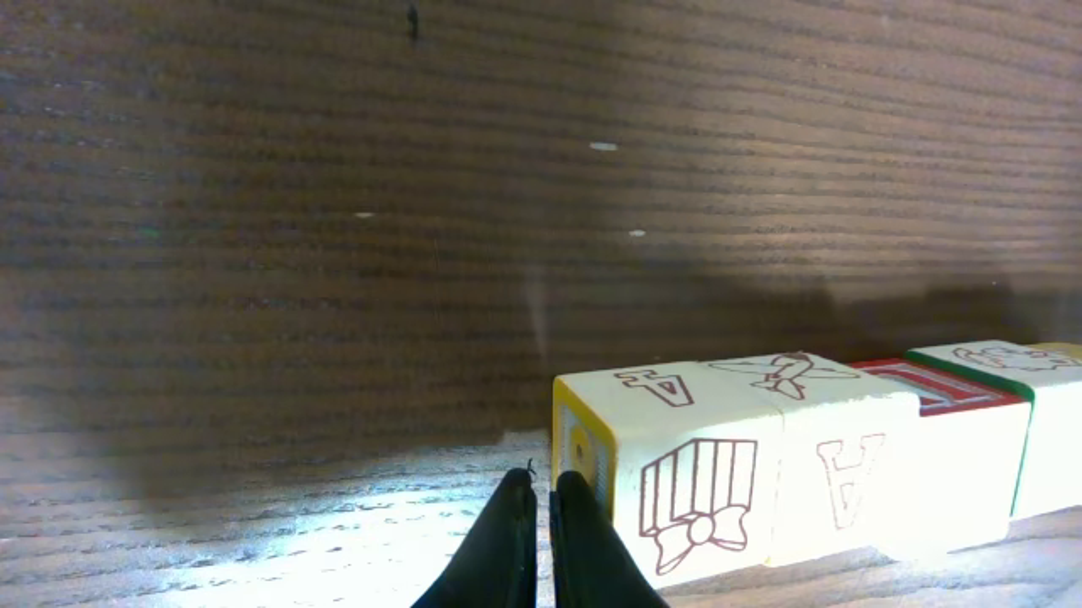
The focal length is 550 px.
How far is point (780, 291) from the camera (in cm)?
12.4
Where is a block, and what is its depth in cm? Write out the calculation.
Position in the image: (974, 416)
Endpoints: (939, 371), (963, 546)
Size in the image = sqrt((963 - 939)^2 + (546 - 371)^2) = 177 px
True size ≈ 3.7 cm
Distance = focal length * true size / size in the image = 550 * 3.7 / 177 = 11.5 cm
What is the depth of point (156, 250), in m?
0.083
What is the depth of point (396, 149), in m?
0.092
